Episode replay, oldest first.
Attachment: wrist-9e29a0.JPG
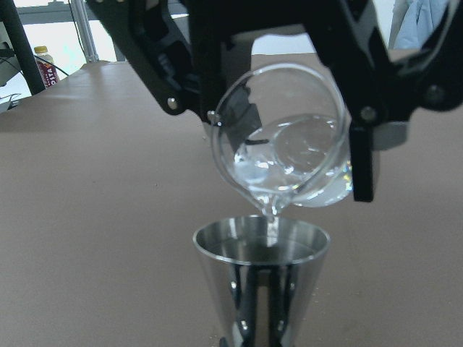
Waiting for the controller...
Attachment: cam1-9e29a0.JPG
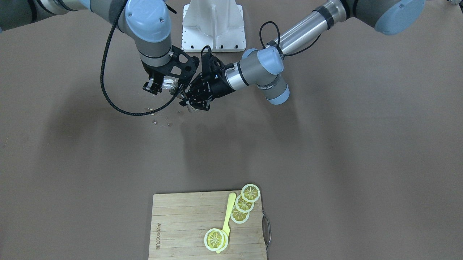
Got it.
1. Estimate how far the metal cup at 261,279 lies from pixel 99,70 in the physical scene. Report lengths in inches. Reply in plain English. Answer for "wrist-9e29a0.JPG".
The metal cup at 261,279 lies at a distance from pixel 99,70 of about 44.1in.
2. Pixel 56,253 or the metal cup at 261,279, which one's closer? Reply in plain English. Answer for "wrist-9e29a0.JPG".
Of the two, the metal cup at 261,279 and pixel 56,253, the one nearest the camera is the metal cup at 261,279.
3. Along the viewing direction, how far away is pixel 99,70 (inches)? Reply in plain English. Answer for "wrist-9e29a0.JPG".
The camera sees pixel 99,70 at a depth of 42.1in.
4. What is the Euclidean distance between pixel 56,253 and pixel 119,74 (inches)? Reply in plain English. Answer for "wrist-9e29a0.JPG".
The estimated distance from pixel 119,74 to pixel 56,253 is 30.3in.
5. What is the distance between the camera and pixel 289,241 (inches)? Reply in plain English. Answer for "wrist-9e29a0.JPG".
Pixel 289,241 has a depth from the camera of 5.2in.
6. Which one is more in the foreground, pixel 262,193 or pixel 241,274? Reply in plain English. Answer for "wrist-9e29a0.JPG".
Looking at pixel 262,193 and pixel 241,274, what sits nearer the lens is pixel 241,274.
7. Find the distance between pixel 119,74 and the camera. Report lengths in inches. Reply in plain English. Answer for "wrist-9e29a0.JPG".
Looking through the camera, pixel 119,74 is about 39.8in away.
